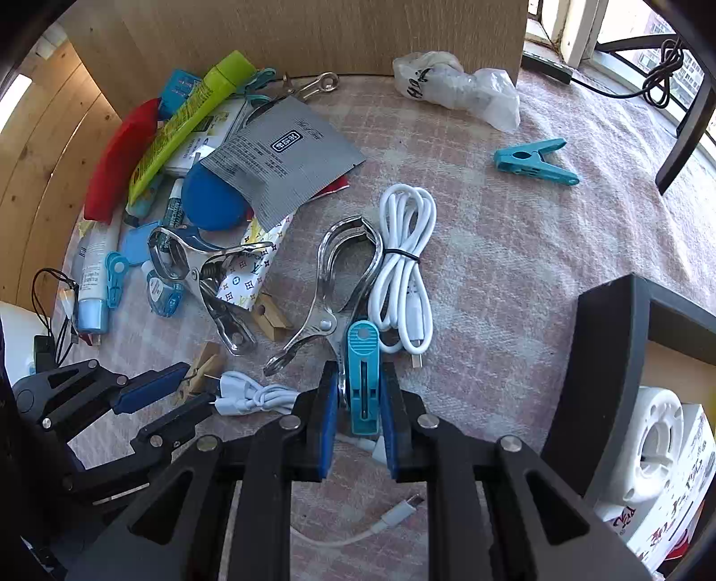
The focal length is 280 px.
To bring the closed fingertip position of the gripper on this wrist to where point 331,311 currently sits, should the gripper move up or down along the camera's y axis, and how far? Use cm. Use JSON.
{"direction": "up", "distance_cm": 3.0}

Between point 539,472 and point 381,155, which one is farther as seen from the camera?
point 381,155

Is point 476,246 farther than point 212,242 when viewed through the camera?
No

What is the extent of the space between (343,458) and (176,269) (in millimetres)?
159

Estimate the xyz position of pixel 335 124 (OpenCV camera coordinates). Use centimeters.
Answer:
(-1.6, -11.9, 16.1)

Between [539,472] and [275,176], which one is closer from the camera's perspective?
[539,472]

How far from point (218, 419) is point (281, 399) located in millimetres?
56

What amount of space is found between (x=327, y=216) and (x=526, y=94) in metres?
0.18

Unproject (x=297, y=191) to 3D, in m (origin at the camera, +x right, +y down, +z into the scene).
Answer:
(-0.032, -0.056, 0.134)

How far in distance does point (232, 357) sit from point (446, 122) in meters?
0.20

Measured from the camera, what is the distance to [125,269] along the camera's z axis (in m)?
0.18

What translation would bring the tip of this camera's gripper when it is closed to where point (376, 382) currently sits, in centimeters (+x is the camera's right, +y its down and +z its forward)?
(0.6, -0.2, -1.9)

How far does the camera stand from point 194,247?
0.428 feet

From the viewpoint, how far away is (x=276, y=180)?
130 mm

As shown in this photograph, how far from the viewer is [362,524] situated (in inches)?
4.55

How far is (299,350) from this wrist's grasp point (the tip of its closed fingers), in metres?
0.04

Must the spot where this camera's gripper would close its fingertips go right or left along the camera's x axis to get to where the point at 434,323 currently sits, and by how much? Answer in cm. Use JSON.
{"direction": "right", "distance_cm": 3.5}

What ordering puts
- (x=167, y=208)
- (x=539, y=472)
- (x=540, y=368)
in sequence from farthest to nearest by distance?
(x=167, y=208) → (x=540, y=368) → (x=539, y=472)

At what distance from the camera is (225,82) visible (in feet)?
0.43

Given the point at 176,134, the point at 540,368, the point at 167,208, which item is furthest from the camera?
the point at 167,208

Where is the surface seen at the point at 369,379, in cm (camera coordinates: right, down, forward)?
(0.5, 3.3, 11.0)

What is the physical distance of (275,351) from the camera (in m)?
0.14

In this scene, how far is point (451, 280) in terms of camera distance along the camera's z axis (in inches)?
5.09

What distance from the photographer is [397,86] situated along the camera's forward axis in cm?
14.7

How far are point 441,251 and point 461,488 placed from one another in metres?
0.11

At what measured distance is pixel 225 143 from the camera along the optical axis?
0.14 meters

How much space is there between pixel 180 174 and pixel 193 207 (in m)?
0.05
